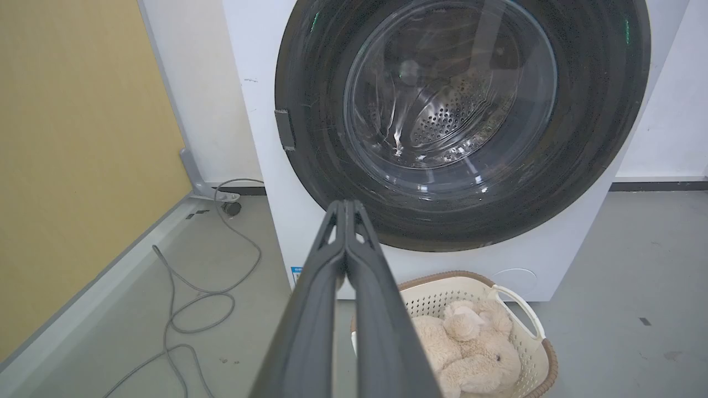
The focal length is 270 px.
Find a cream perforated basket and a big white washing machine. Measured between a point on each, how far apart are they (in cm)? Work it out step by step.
Cream perforated basket: at (428, 292), depth ≈ 54.9 cm
Big white washing machine: at (446, 109), depth ≈ 45.4 cm
Gap across the image ≈ 34.3 cm
Depth gap = 54.9 - 45.4 = 9.5 cm
Straight-line distance = √(gap across the image² + depth gap²) = √(34.3² + 9.5²) = 35.6 cm
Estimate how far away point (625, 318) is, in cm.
59.6
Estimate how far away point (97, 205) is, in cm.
70.6
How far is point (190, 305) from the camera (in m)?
0.711
